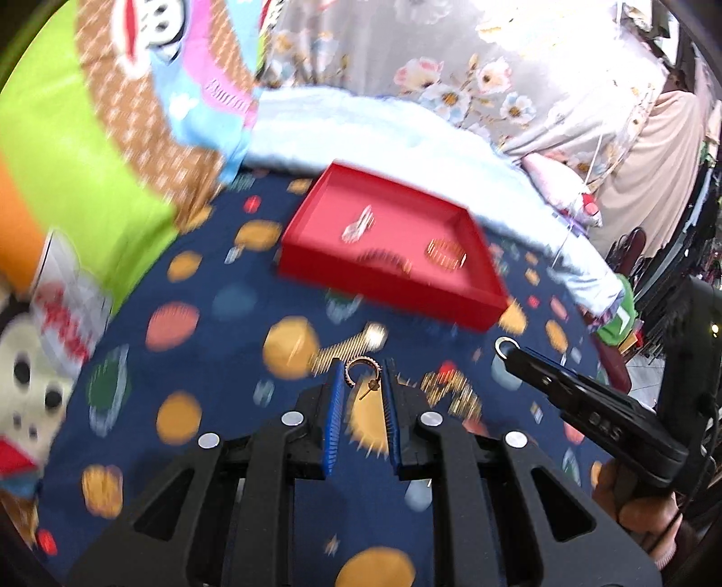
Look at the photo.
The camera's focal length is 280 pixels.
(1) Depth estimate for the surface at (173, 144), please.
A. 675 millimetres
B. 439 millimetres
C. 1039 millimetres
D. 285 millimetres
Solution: D. 285 millimetres
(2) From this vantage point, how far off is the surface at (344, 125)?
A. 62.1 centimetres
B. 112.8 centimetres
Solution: A. 62.1 centimetres
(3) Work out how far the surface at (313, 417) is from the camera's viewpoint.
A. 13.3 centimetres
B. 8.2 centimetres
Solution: B. 8.2 centimetres
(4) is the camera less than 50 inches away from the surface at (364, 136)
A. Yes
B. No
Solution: A. Yes
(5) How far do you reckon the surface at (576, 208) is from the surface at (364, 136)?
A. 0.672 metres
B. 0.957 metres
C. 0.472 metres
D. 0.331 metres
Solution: B. 0.957 metres
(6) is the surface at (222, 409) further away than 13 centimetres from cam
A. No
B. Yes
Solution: B. Yes
